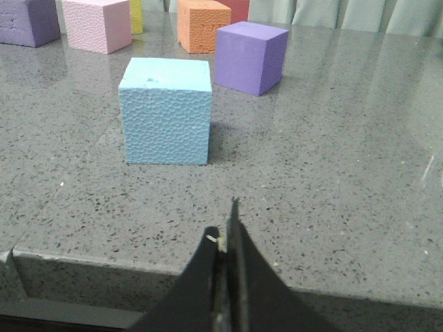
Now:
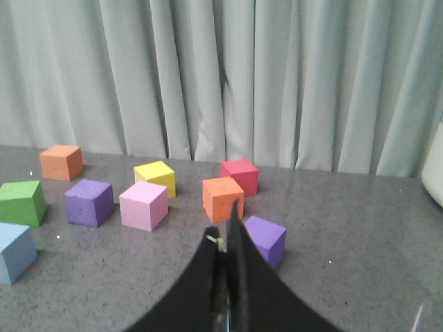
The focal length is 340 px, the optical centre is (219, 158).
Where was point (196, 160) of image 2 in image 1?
[170, 11]
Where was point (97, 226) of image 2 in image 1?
[36, 46]
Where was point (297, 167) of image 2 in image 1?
[294, 22]
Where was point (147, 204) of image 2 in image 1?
[100, 8]
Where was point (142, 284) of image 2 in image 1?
[90, 90]
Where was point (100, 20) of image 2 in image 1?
out of view
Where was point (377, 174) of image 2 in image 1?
[387, 32]
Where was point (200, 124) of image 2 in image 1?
out of view
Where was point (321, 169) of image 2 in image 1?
[323, 24]
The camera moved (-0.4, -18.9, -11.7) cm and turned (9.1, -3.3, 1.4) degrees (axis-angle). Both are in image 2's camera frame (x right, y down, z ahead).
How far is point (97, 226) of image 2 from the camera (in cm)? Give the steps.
In image 1: (36, 46)
Lens distortion: small
Corrected for the turn = (36, 46) rotated by (-9.1, 3.3, -1.4) degrees = (65, 110)
Shift in y = 110 − 226 = -116 px
Pixels from centre = 110 − 158 = -48 px
Depth = (focal length × move down − pixels from centre × move ahead) / shift = (340 × (-18.9) − (-48) × (-11.7)) / (-116) = (-6426 − 561.6) / (-116) = -6987.6 / (-116) = 60.2 cm
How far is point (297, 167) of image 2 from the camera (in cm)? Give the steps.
In image 1: (294, 22)
Lens distortion: small
Corrected for the turn = (294, 22) rotated by (-9.1, 3.3, -1.4) degrees = (308, 78)
Shift in y = 78 − 167 = -89 px
Pixels from centre = 78 − 158 = -80 px
Depth = (focal length × move down − pixels from centre × move ahead) / shift = (340 × (-18.9) − (-80) × (-11.7)) / (-89) = (-6426 − 936) / (-89) = -7362 / (-89) = 82.7 cm
